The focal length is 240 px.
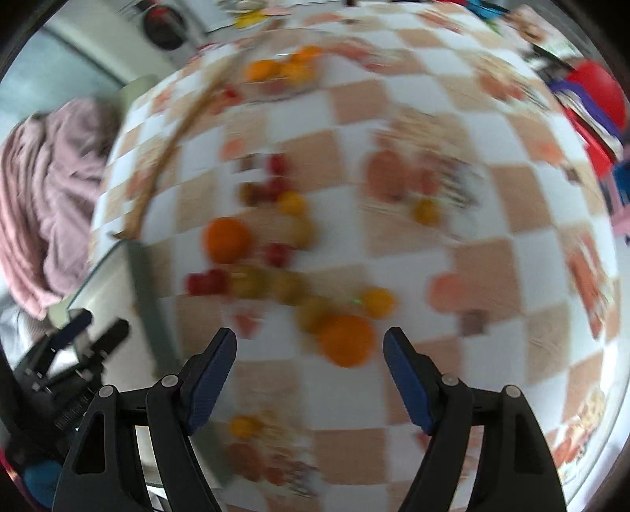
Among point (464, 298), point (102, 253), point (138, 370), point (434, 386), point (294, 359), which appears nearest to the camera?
point (434, 386)

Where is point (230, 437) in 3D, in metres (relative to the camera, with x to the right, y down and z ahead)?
(-0.078, 0.167, 0.187)

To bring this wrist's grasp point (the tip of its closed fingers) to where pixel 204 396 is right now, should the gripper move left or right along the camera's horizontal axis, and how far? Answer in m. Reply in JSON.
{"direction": "left", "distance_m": 0.037}

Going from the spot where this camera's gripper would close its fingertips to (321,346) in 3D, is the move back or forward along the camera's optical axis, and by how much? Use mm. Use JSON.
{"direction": "forward", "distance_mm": 26}

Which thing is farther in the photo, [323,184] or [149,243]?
[149,243]

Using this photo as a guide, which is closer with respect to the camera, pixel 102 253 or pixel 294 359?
pixel 294 359

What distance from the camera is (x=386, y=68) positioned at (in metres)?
0.196

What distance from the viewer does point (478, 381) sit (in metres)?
0.140

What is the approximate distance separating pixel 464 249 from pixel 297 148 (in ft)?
0.560

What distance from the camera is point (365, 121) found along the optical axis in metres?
0.194

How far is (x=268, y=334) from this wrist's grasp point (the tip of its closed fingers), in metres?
0.073

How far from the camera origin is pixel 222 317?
20.5 cm

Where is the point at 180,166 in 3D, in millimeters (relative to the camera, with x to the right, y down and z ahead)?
(-160, -127, 251)

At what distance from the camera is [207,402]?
7.0cm

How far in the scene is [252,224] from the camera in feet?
0.685

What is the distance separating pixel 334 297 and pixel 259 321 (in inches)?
2.57

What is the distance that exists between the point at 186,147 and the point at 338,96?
19.6 cm

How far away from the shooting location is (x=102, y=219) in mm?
287

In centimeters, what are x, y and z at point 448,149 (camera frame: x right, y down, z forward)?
(12.3, -10.6, 16.9)

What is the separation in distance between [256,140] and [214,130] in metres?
0.074

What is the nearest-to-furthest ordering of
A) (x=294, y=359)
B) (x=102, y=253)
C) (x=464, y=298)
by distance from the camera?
(x=464, y=298) < (x=294, y=359) < (x=102, y=253)

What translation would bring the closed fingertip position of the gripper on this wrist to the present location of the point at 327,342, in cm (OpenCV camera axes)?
(1.0, 1.1, 2.2)

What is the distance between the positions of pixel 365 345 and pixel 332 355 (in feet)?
0.072

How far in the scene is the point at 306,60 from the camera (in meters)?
0.188

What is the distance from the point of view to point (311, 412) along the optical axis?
172mm

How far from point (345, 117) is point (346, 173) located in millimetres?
68

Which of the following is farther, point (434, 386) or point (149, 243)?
point (149, 243)
